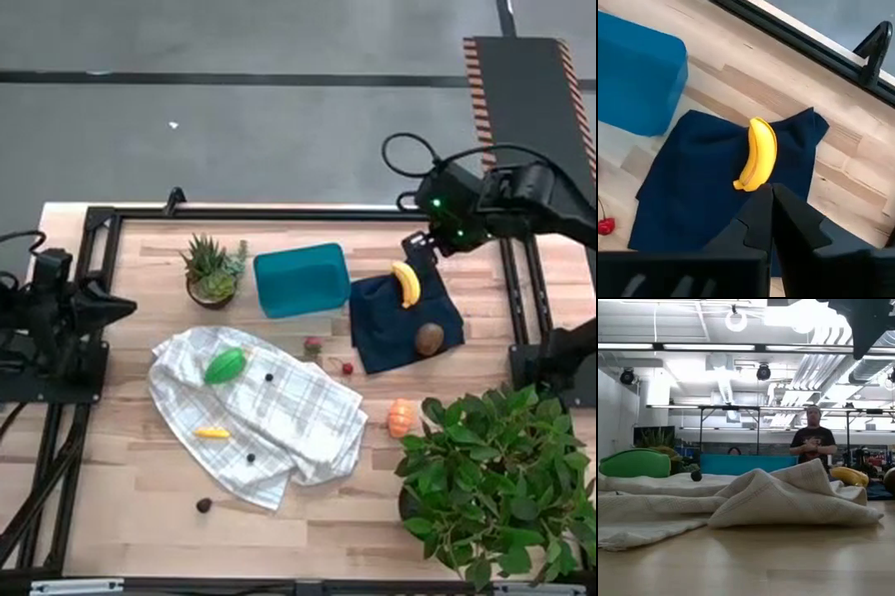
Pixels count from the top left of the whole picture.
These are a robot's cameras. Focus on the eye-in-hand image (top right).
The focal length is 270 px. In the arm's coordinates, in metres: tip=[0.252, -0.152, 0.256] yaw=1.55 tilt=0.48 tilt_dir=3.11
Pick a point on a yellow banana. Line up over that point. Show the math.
Yellow banana: pixel (758, 155)
Where the gripper would land: (755, 185)
Offset right in the image: about 0.002 m
Offset up in the image: about 0.038 m
Image right, in the arm's axes = (cos(yaw), sin(yaw)) = (cos(1.55), sin(1.55)) = (0.021, 1.000)
Image up, in the arm's axes = (-sin(yaw), cos(yaw)) = (-1.000, 0.021)
Move = offset right * image right + offset up * image up = 0.002 * (0.021, 1.000) + 0.038 * (-1.000, 0.021) = (-0.038, 0.003) m
Goal = tip + move = (0.252, -0.152) + (-0.038, 0.003) = (0.214, -0.149) m
Distance to move = sqrt((-0.038)^2 + 0.003^2) = 0.038 m
Lined up before the move (within 0.02 m)? 0.038 >= 0.02, so no
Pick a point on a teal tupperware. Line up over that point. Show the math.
Teal tupperware: pixel (599, 74)
Where the gripper would land: (755, 185)
Offset right in the image: about -0.224 m
Offset up in the image: about 0.155 m
Image right, in the arm's axes = (cos(yaw), sin(yaw)) = (cos(1.55), sin(1.55)) = (0.021, 1.000)
Image up, in the arm's axes = (-sin(yaw), cos(yaw)) = (-1.000, 0.021)
Move = offset right * image right + offset up * image up = -0.224 * (0.021, 1.000) + 0.155 * (-1.000, 0.021) = (-0.160, -0.221) m
Goal = tip + move = (0.252, -0.152) + (-0.160, -0.221) = (0.092, -0.373) m
Distance to move = sqrt((-0.160)^2 + (-0.221)^2) = 0.273 m
Lined up before the move (within 0.02 m)? 0.273 >= 0.02, so no
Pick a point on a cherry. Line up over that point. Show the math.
Cherry: pixel (604, 224)
Where the gripper would land: (755, 185)
Offset right in the image: about -0.199 m
Offset up in the image: about -0.052 m
Image right, in the arm's axes = (cos(yaw), sin(yaw)) = (cos(1.55), sin(1.55)) = (0.021, 1.000)
Image up, in the arm's axes = (-sin(yaw), cos(yaw)) = (-1.000, 0.021)
Move = offset right * image right + offset up * image up = -0.199 * (0.021, 1.000) + (-0.052) * (-1.000, 0.021) = (0.048, -0.200) m
Goal = tip + move = (0.252, -0.152) + (0.048, -0.200) = (0.300, -0.352) m
Distance to move = sqrt(0.048^2 + (-0.200)^2) = 0.206 m
Lined up before the move (within 0.02 m)? 0.206 >= 0.02, so no
